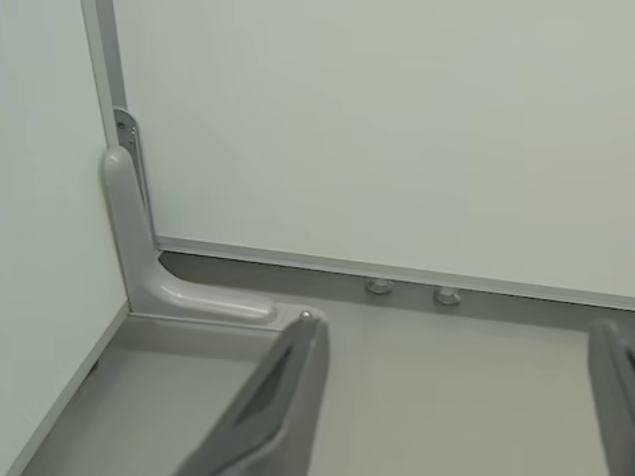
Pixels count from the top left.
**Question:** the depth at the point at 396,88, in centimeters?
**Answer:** It's 69.3 centimeters away.

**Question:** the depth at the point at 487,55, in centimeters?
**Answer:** It's 65.7 centimeters away.

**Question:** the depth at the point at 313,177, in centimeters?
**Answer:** It's 76.2 centimeters away.

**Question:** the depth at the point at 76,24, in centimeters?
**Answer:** It's 58.0 centimeters away.

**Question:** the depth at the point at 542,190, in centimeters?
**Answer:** It's 71.8 centimeters away.

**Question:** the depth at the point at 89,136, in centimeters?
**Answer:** It's 62.1 centimeters away.

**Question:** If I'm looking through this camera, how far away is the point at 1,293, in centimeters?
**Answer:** Roughly 51.6 centimeters.

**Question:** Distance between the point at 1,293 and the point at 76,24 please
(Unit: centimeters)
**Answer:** I'd say 22.5 centimeters.

